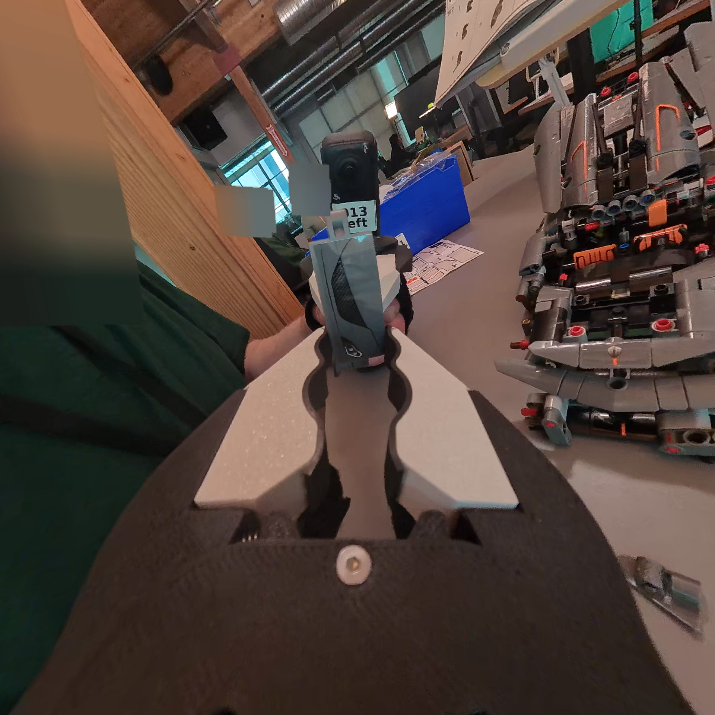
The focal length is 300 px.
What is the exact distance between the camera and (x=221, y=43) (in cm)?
377.6

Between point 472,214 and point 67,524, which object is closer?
point 67,524

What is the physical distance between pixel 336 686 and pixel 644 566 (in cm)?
12.9

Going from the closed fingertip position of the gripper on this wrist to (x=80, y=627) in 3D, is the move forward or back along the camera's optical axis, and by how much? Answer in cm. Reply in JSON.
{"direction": "back", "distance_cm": 10.7}

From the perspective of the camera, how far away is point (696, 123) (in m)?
0.235

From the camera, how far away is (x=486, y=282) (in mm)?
330

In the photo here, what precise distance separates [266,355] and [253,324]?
0.350m

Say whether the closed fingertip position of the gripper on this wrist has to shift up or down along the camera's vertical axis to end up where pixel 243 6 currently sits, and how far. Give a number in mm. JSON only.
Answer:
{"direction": "up", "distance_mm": 4425}

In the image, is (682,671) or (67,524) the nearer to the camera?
(682,671)

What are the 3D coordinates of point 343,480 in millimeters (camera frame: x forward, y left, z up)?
(222, 11, -91)

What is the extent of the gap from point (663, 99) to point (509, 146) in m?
4.075

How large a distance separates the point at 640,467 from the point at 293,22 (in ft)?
17.294

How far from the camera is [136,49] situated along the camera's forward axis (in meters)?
3.491

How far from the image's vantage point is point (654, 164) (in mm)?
193

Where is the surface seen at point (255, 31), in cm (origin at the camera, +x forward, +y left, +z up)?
(392.3, 133.2, 425.9)

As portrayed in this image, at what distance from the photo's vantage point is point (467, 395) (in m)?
0.092

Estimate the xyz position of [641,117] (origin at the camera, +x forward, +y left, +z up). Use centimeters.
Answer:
(20.7, -19.6, 16.6)

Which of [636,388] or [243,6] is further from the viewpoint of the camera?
[243,6]

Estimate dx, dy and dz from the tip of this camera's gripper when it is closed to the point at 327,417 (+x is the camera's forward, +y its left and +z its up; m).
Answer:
(0.142, 0.030, -0.074)

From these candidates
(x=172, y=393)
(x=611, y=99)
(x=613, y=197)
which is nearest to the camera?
(x=613, y=197)

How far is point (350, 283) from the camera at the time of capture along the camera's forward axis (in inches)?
4.62

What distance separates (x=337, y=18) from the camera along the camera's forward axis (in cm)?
425.1

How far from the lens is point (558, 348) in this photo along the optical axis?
0.149 meters

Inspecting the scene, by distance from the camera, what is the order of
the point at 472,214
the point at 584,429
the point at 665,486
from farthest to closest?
the point at 472,214, the point at 584,429, the point at 665,486

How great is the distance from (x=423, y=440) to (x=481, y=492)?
0.68 inches

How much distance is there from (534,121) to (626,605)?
4307 millimetres

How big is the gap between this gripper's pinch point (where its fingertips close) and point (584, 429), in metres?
0.127
